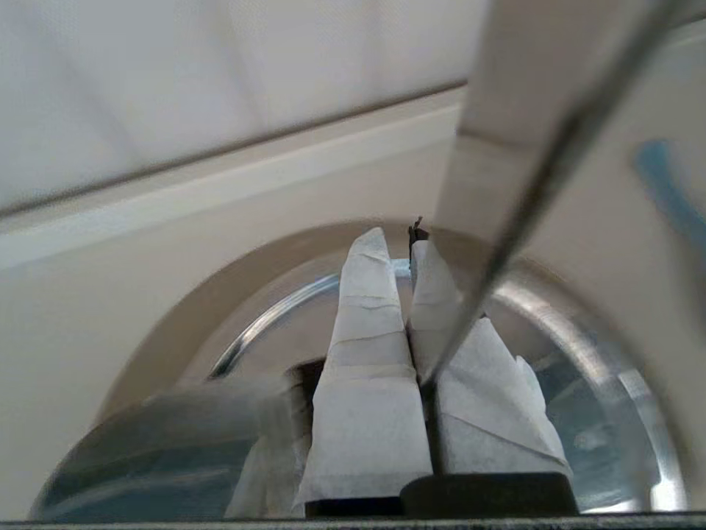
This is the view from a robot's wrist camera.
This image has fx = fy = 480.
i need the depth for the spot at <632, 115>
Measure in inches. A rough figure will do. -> Roughly 12 in
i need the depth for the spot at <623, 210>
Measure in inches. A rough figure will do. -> Roughly 11 in
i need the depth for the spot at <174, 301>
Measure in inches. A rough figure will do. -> Roughly 11 in
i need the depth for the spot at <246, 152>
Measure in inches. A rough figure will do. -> Roughly 12 in
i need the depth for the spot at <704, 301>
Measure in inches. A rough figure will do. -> Roughly 10 in
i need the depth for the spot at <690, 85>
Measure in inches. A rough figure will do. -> Roughly 13 in
